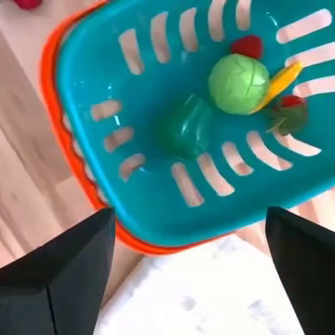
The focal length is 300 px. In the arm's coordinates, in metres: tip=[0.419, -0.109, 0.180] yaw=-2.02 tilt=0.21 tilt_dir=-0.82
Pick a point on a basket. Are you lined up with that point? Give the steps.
Basket: pixel (143, 93)
Where the gripper would land: (162, 155)
Error right in the picture ≈ -0.018 m
Error up in the picture ≈ 0.058 m
Picture right, in the arm's axes = (cos(yaw), sin(yaw)) = (cos(-2.02), sin(-2.02)) = (-0.434, -0.901)
Picture up, in the arm's axes = (-sin(yaw), cos(yaw)) = (0.901, -0.434)
Move = error right · picture right + error up · picture up = -0.018 · (-0.434, -0.901) + 0.058 · (0.901, -0.434) = (0.060, -0.009) m
Target = tip + move = (0.419, -0.109) + (0.060, -0.009) = (0.479, -0.118) m
Length of the move = √(0.060² + (-0.009)²) = 0.061 m
Lined up (within 0.02 m)? 0.061 ≥ 0.02, so no
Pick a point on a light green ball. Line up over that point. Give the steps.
Light green ball: pixel (239, 82)
Where the gripper would land: (162, 155)
Error right in the picture ≈ 0.060 m
Error up in the picture ≈ 0.064 m
Picture right, in the arm's axes = (cos(yaw), sin(yaw)) = (cos(-2.02), sin(-2.02)) = (-0.434, -0.901)
Picture up, in the arm's axes = (-sin(yaw), cos(yaw)) = (0.901, -0.434)
Move = error right · picture right + error up · picture up = 0.060 · (-0.434, -0.901) + 0.064 · (0.901, -0.434) = (0.032, -0.082) m
Target = tip + move = (0.419, -0.109) + (0.032, -0.082) = (0.451, -0.191) m
Length of the move = √(0.032² + (-0.082)²) = 0.088 m
Lined up to begin with (within 0.02 m)? 0.088 ≥ 0.02, so no
